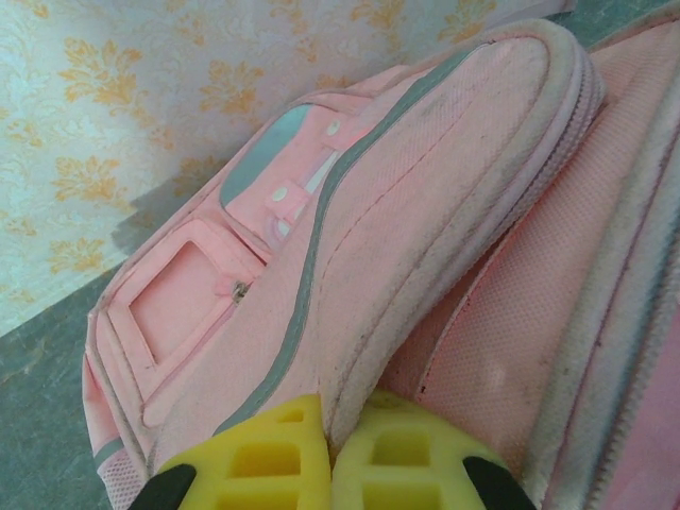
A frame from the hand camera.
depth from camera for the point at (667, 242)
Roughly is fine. 69 millimeters
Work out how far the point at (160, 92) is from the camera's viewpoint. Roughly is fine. 316 millimeters
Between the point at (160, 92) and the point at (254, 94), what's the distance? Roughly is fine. 75 millimeters
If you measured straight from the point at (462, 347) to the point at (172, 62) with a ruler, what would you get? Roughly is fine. 306 millimeters
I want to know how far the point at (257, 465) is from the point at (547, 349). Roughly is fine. 54 millimeters
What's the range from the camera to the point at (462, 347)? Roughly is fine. 85 millimeters
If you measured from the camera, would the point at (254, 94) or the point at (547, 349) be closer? the point at (547, 349)
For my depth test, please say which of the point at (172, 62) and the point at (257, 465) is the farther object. the point at (172, 62)
